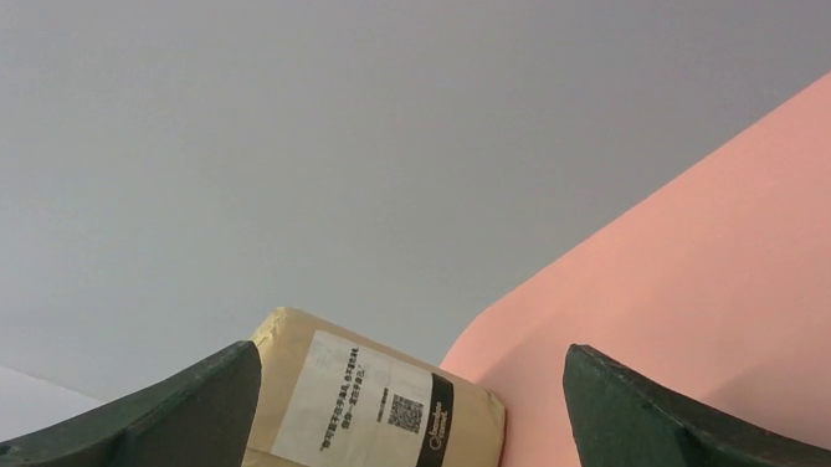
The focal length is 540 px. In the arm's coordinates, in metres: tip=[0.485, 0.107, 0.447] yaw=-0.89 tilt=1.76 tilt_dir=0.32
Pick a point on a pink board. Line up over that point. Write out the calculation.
Pink board: pixel (760, 287)
Where the gripper would land: (636, 453)
Gap right in the image ≈ 0.060 m
Gap up in the image ≈ 0.009 m
Image right, in the arm's axes = (cos(yaw), sin(yaw)) = (cos(-0.89), sin(-0.89)) = (0.629, -0.777)
Image up, in the arm's axes = (-sin(yaw), cos(yaw)) = (0.777, 0.629)
Move = gap right × image right + gap up × image up = 0.060 × (0.629, -0.777) + 0.009 × (0.777, 0.629) = (0.045, -0.041) m
New position = tip + move = (0.485, 0.107) + (0.045, -0.041) = (0.530, 0.066) m
Length of the move = √(0.045² + (-0.041)²) = 0.061 m
Lined up before moving (within 0.02 m)? 0.061 ≥ 0.02, so no
